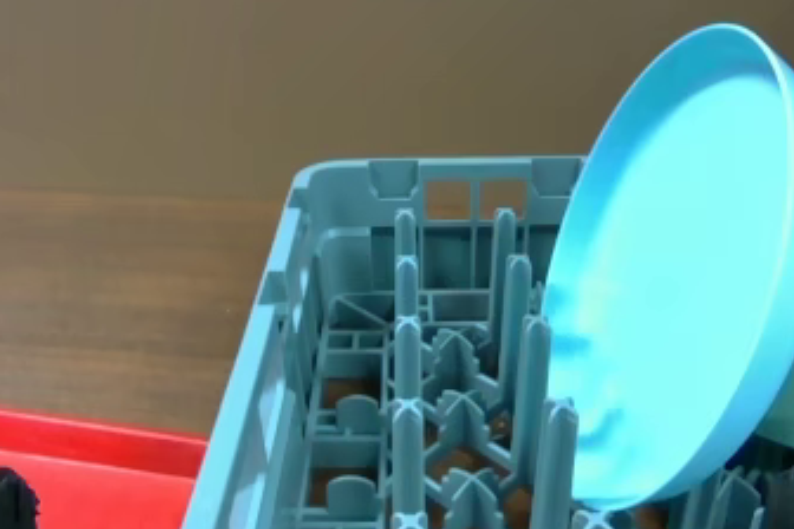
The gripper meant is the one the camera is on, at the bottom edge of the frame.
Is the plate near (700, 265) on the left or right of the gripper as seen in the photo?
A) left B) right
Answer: B)
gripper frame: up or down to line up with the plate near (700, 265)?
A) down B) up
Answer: A)
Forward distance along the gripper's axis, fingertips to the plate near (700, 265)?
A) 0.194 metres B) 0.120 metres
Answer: A)
